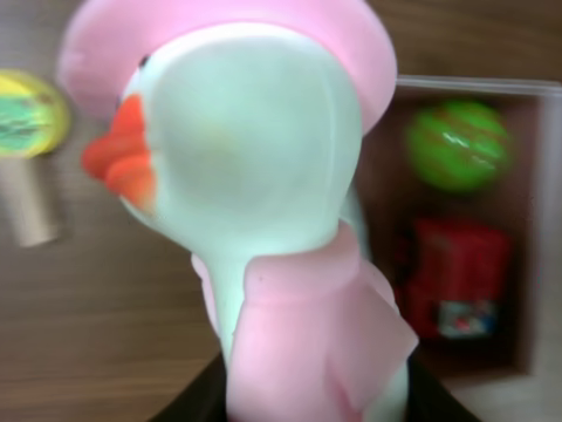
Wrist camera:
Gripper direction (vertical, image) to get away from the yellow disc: down.
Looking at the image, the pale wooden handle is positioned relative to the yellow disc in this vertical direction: down.
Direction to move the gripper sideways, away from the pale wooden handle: right.
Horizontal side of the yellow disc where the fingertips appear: right
